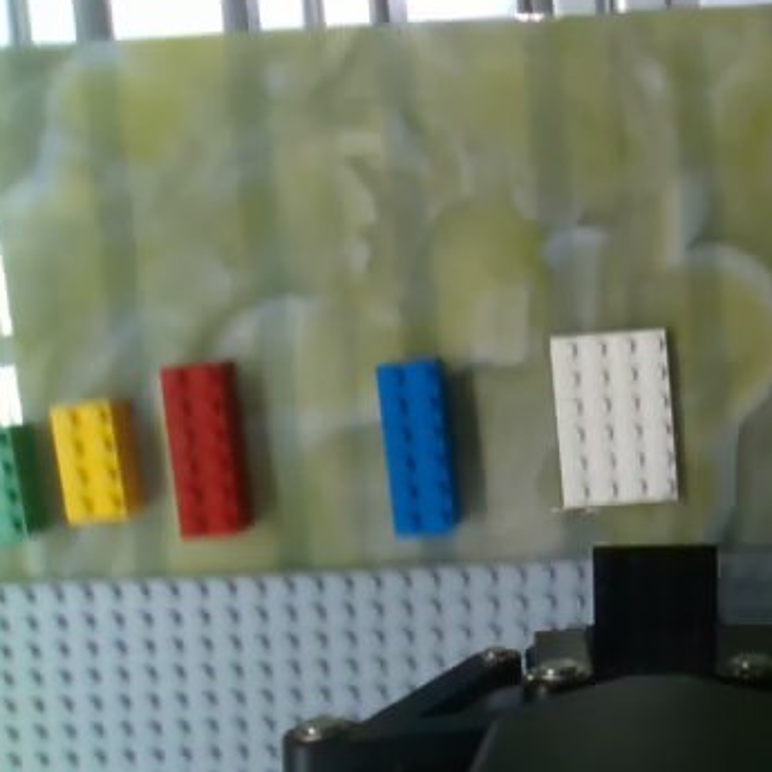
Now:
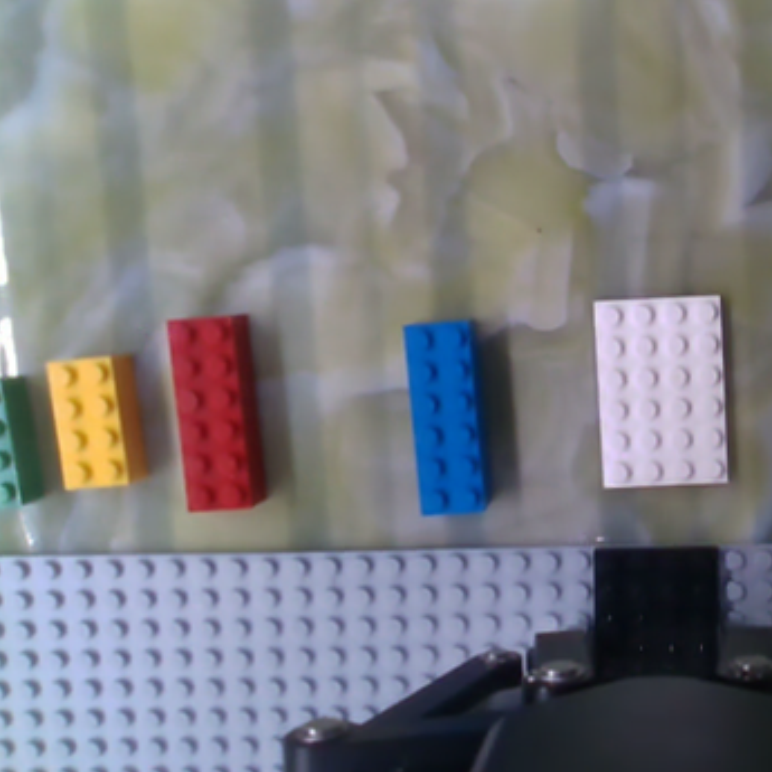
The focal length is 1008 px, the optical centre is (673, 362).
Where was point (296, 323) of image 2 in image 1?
[278, 366]
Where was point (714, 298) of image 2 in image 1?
[660, 332]
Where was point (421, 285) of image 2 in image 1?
[392, 329]
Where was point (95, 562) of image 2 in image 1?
[95, 588]
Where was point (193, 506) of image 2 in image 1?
[186, 534]
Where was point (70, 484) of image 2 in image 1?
[72, 517]
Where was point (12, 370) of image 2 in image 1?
[18, 416]
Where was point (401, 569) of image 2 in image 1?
[379, 587]
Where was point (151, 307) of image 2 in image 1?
[145, 356]
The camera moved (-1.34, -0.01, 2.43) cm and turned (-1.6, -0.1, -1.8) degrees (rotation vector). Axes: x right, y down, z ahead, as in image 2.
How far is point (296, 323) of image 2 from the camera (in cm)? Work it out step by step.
Match in image 1: (278, 366)
Lens distortion: small
Corrected for the turn = (278, 366) rotated by (1.6, 0.1, 1.8) degrees = (280, 325)
Disparity in x = 280 − 296 = -16 px
Pixels from centre = 280 − 673 = -393 px
Depth = (focal length × move right − pixels from centre × move ahead) / disparity = (1008 × (-1.34) − (-393) × 2.43) / (-16) = (-1350.72 − (-954.99)) / (-16) = -395.73 / (-16) = 24.7 cm
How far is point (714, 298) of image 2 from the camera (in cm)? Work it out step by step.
Match in image 1: (660, 332)
Lens distortion: small
Corrected for the turn = (660, 332) rotated by (1.6, 0.1, 1.8) degrees = (663, 303)
Disparity in x = 663 − 714 = -51 px
Pixels from centre = 663 − 673 = -10 px
Depth = (focal length × move right − pixels from centre × move ahead) / disparity = (1008 × (-1.34) − (-10) × 2.43) / (-51) = (-1350.72 − (-24.3)) / (-51) = -1326.42 / (-51) = 26.0 cm
